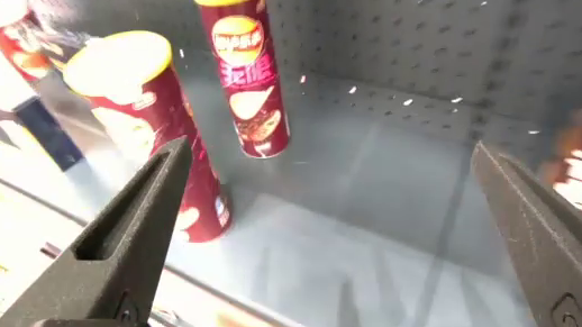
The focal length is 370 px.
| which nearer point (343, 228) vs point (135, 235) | point (135, 235) |
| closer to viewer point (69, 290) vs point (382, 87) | point (69, 290) |
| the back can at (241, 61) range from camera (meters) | 0.375 |
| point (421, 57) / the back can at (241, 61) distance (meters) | 0.197 |
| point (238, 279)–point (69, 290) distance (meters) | 0.317 |
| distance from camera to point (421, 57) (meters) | 0.397 |
